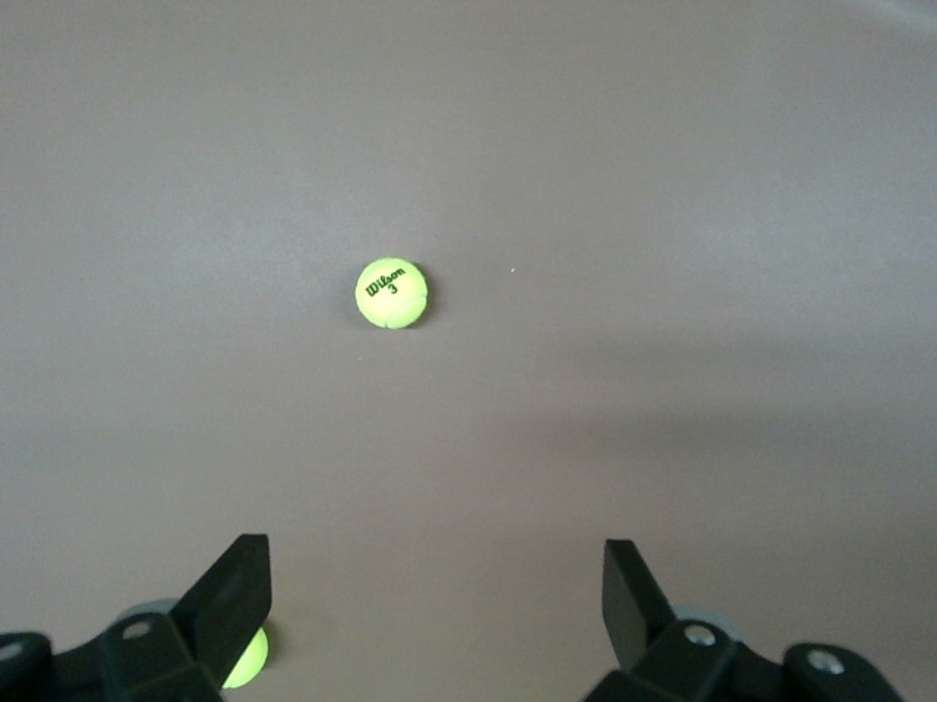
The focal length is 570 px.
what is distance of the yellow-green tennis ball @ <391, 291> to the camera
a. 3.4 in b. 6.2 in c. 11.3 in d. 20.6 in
d.
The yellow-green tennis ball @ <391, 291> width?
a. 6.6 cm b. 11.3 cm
a.
